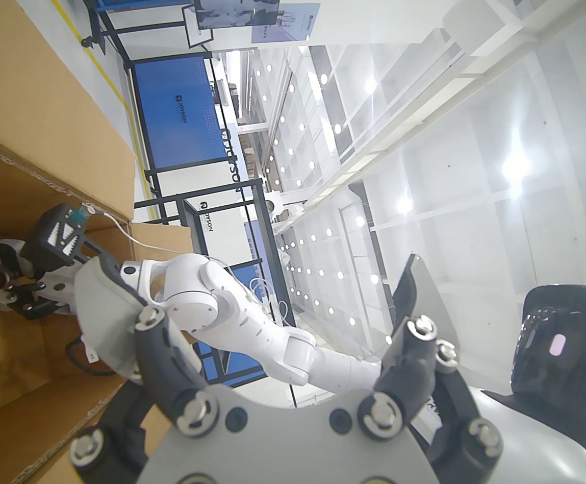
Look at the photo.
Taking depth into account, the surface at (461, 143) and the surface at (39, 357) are 191.7 inches apart.
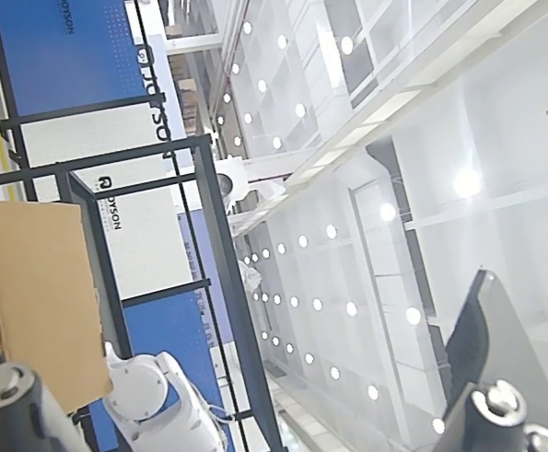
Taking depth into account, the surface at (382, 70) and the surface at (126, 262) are 154.8 inches apart.
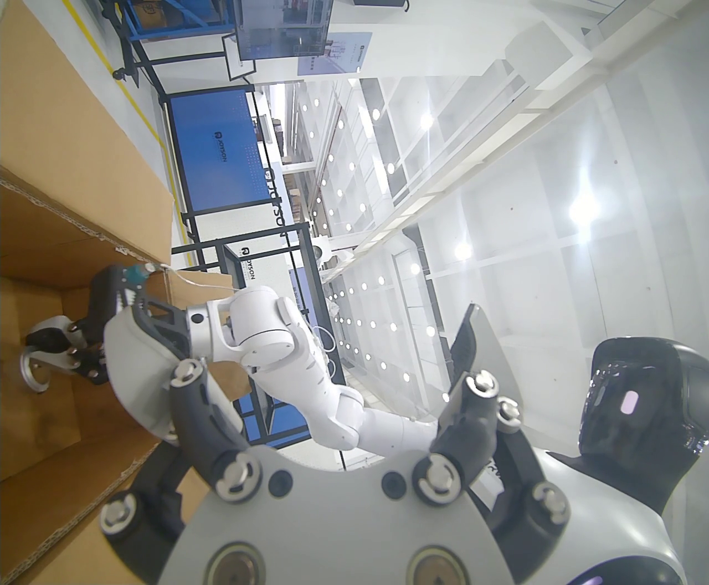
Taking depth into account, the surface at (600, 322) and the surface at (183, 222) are 211.1 inches apart.
